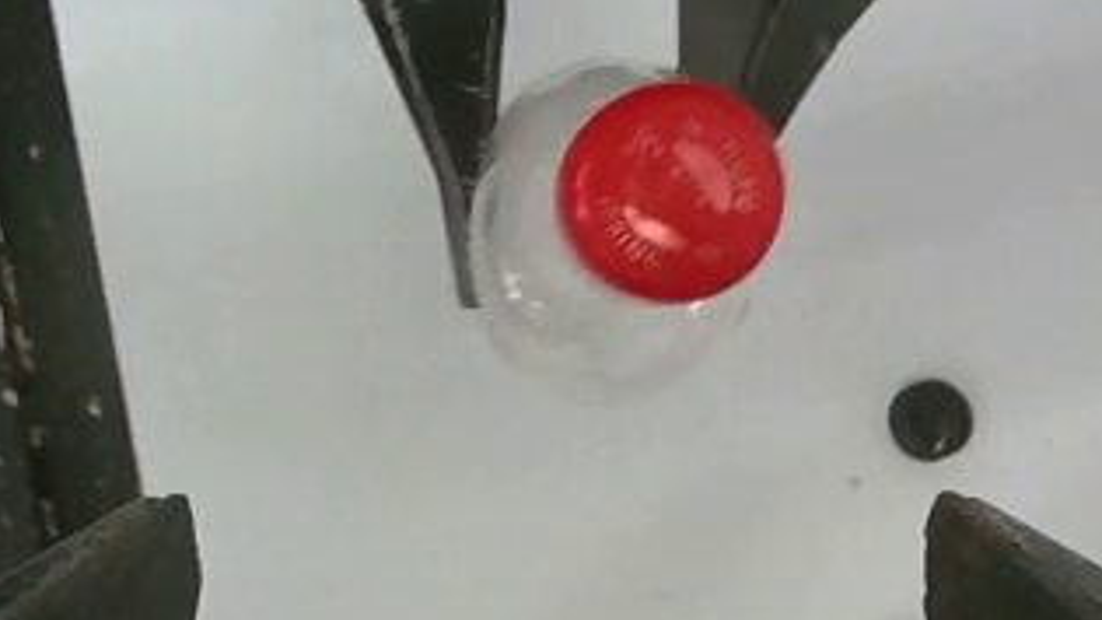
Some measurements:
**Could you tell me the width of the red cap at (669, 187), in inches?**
1.2 in

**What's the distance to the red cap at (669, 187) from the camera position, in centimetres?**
18.2 cm

